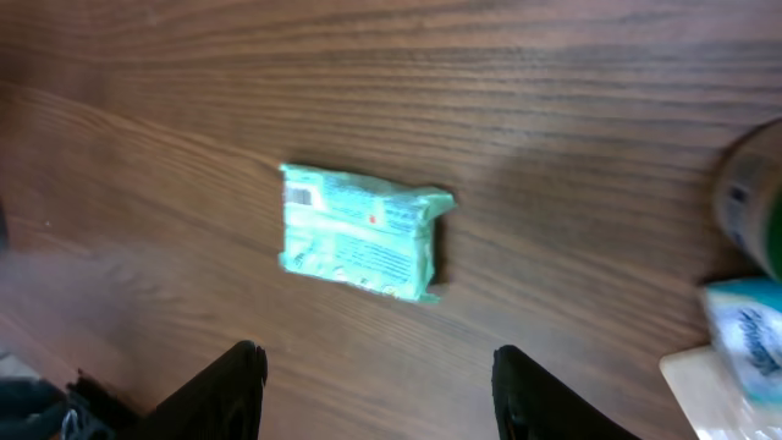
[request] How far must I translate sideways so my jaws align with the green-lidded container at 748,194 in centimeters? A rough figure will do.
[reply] It comes to 14cm right.
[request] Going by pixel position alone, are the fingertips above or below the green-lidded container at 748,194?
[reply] The fingertips appear below the green-lidded container at 748,194 in the picture.
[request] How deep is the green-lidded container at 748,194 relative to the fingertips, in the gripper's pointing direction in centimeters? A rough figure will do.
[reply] The green-lidded container at 748,194 is 7cm ahead.
